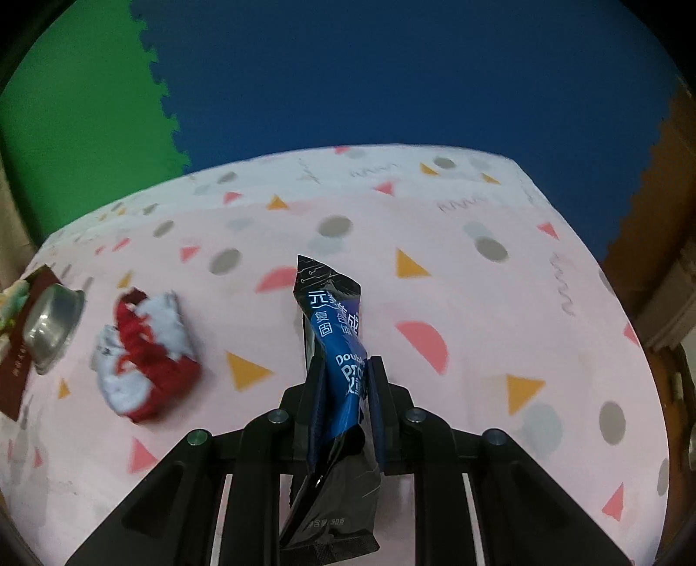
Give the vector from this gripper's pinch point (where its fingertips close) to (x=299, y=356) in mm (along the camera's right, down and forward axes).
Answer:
(-29, 0, 26)

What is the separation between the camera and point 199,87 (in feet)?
0.91

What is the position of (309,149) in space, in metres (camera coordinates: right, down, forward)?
(-0.056, -0.220, 0.363)

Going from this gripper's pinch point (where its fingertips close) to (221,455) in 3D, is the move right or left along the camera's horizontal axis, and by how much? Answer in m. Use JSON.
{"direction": "left", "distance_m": 0.039}

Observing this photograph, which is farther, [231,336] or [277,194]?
[277,194]

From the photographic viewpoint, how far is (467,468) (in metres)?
0.06

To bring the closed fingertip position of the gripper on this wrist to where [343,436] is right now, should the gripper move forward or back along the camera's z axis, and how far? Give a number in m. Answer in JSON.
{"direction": "back", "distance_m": 0.047}

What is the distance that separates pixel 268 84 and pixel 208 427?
41.7 cm

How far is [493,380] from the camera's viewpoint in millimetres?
134

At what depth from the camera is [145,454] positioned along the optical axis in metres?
0.11

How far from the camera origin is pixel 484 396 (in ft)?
0.42

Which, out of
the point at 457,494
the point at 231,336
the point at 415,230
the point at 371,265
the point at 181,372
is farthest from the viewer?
the point at 415,230

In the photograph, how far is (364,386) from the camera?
0.10 m

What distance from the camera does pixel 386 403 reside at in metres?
0.08

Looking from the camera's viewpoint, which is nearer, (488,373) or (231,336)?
(488,373)

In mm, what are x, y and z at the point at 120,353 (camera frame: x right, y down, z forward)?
(-153, 40, 130)

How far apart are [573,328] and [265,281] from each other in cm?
24.2

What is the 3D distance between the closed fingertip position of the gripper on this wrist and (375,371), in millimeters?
31

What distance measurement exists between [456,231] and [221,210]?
25.5cm

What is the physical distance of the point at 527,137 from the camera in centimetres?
31.2

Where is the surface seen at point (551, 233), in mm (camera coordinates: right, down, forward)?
(222, -66, 221)

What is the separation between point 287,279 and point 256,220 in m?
0.10

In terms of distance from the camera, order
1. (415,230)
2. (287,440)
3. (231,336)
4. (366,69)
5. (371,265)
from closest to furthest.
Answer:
(287,440) < (231,336) < (371,265) < (415,230) < (366,69)

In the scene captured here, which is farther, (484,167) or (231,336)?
(484,167)

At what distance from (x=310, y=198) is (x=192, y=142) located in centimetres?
28.7

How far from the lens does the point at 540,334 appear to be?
5.88 inches

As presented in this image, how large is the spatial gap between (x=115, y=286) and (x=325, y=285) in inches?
9.99
